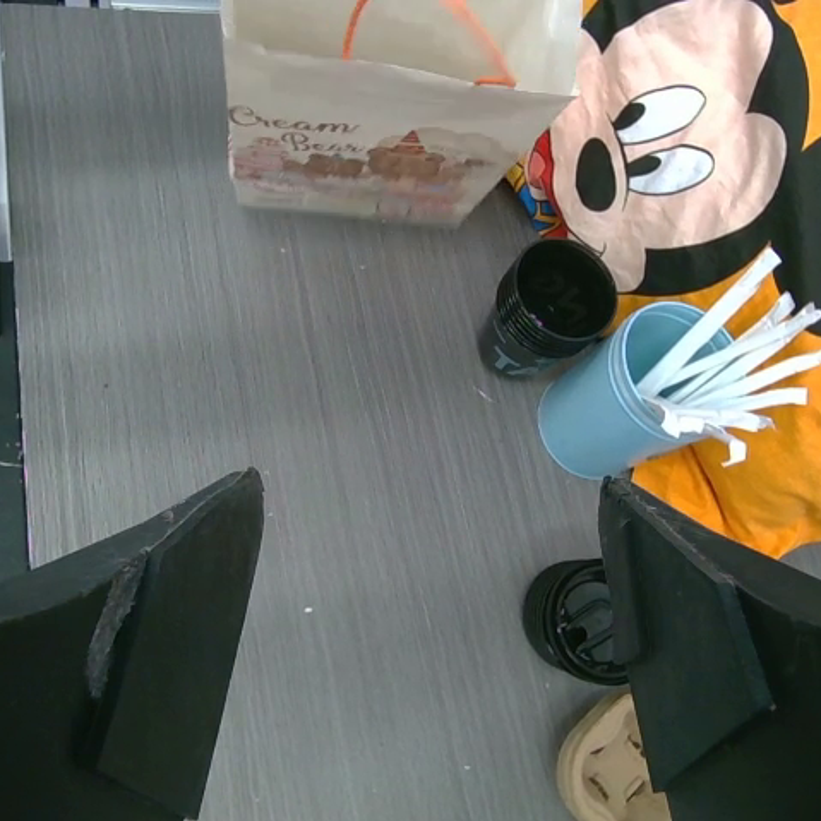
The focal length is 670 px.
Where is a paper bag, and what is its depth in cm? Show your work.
Pixel: (407, 129)
Opposite edges: (228, 112), (559, 112)
Apparent size = 559 - 228 = 331 px
True size ≈ 22.1 cm
Distance from the camera = focal length * true size / apparent size = 670 * 22.1 / 331 = 44.7 cm
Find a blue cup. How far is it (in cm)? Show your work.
Pixel: (597, 427)
Opposite edges: (607, 340), (653, 454)
Apparent size = sqrt((653 - 607)^2 + (454 - 340)^2) = 123 px
True size ≈ 9.8 cm
Distance from the camera = focal length * true size / apparent size = 670 * 9.8 / 123 = 53.4 cm
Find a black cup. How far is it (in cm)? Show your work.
Pixel: (559, 292)
Opposite edges: (489, 366), (598, 257)
Apparent size = sqrt((598 - 489)^2 + (366 - 257)^2) = 154 px
True size ≈ 13.2 cm
Distance from the camera = focal length * true size / apparent size = 670 * 13.2 / 154 = 57.4 cm
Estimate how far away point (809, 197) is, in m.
0.482
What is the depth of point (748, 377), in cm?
49.4
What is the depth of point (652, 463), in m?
0.632
